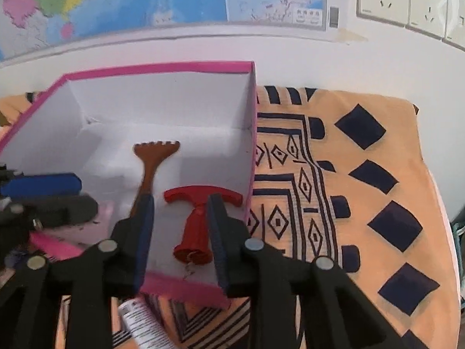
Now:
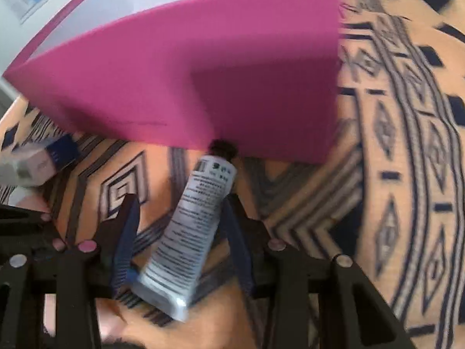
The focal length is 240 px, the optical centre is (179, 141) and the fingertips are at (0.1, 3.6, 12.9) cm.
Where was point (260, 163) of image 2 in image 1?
[183, 305]
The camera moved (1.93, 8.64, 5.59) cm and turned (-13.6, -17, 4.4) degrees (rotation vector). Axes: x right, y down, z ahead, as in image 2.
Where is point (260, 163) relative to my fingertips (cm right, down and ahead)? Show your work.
Same point in image 1: (183, 305)
Lens distortion: too large to triangulate
Estimated depth ≈ 14.0 cm
Right of the camera ≈ 5.0 cm
Down from the camera ≈ 1.3 cm
Offset = (right, down, depth) - fingertips = (5.0, 1.3, 14.0) - (0.1, 3.6, 12.9) = (4.9, -2.3, 1.1) cm
Would closing now pinch that exact spot? no
